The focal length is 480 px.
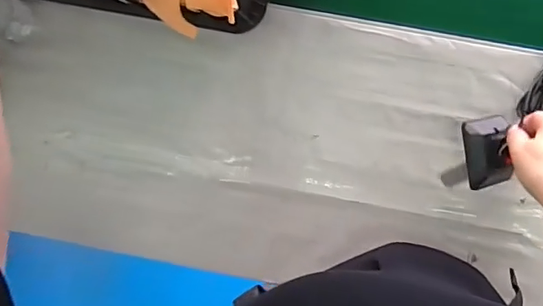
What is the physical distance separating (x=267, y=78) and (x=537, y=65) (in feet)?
1.078

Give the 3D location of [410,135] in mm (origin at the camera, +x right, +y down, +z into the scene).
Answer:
(173, -21, 581)

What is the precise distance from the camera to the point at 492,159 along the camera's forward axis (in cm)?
48.9

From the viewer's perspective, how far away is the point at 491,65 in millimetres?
542

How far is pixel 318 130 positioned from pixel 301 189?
7.5 cm

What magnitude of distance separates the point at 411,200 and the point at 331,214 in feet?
0.329

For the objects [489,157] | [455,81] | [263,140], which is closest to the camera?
[489,157]

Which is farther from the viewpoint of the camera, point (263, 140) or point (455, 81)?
point (263, 140)

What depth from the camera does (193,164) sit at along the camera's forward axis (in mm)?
624

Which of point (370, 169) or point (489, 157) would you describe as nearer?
point (489, 157)

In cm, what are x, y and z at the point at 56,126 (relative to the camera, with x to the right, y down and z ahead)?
(-26.0, -3.5, 66.0)

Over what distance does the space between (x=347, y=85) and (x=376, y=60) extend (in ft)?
0.155

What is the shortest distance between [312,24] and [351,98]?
104 millimetres

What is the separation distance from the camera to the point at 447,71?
0.559 meters

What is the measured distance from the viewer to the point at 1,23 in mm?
648

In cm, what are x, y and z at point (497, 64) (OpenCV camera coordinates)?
(27.0, -10.5, 53.9)

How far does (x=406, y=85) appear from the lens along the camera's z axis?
1.891 ft

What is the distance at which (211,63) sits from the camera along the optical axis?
2.026 feet

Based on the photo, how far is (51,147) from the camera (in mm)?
663

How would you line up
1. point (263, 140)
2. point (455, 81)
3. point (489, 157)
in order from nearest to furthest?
1. point (489, 157)
2. point (455, 81)
3. point (263, 140)

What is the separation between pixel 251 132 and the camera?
61.8 centimetres

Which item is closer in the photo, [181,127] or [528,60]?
[528,60]

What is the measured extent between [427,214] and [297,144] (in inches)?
7.16
